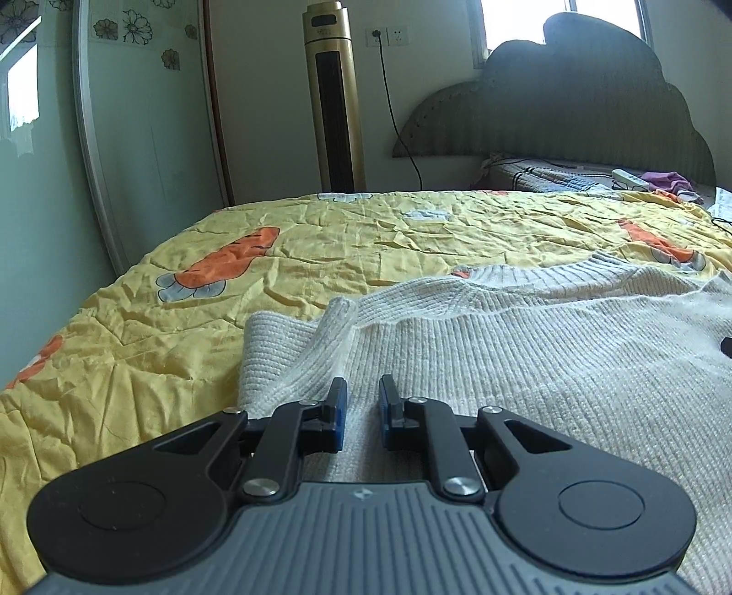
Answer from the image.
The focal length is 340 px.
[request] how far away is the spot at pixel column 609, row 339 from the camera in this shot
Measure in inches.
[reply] 6.4 in
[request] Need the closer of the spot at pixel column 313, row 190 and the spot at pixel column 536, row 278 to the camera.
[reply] The spot at pixel column 536, row 278
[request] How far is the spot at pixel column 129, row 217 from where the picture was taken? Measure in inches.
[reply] 29.7 in
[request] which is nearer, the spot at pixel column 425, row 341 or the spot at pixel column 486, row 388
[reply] The spot at pixel column 486, row 388
